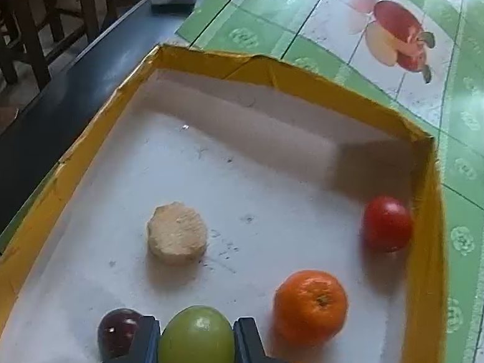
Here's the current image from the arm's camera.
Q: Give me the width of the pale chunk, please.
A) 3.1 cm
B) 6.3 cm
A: A
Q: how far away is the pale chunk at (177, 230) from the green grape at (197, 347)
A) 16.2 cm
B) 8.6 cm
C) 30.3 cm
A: B
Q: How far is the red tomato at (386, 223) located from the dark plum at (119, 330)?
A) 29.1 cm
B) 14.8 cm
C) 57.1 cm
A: B
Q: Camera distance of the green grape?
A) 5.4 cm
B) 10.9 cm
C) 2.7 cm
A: B
